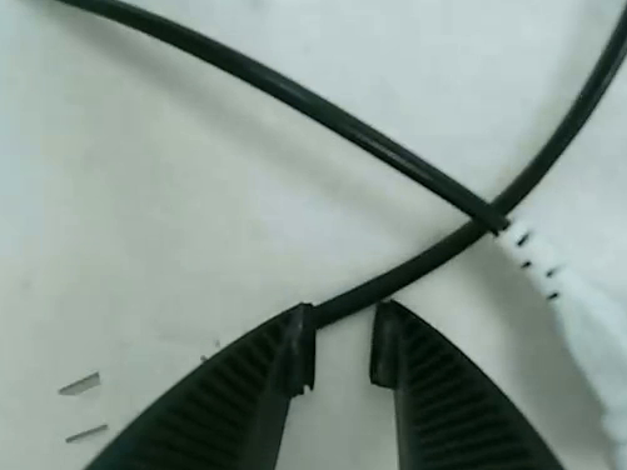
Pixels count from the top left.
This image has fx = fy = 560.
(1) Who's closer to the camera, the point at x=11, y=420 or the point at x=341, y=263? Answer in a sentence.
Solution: Comparing the point at x=11, y=420 and the point at x=341, y=263, the smaller distance from the camera belongs to the point at x=341, y=263.
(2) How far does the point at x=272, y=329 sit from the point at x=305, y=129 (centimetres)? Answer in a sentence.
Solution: Taking depth into account, the point at x=305, y=129 and the point at x=272, y=329 are 5 cm apart.
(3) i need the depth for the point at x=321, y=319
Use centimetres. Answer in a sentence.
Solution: The distance between the lens and the point at x=321, y=319 is 13 cm.
